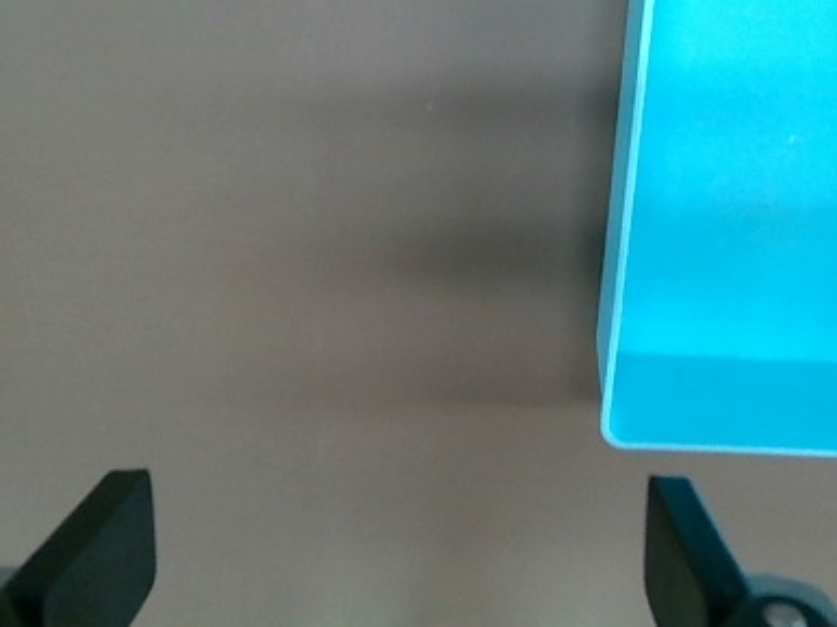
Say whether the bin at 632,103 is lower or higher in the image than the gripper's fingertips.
Higher.
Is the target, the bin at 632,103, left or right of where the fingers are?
Right.
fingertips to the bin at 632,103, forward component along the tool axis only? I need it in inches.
Roughly 11.1 inches.
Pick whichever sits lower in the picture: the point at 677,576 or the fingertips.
The point at 677,576.
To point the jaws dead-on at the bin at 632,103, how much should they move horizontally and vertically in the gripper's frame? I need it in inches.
4.0 inches to the right; 2.9 inches up.
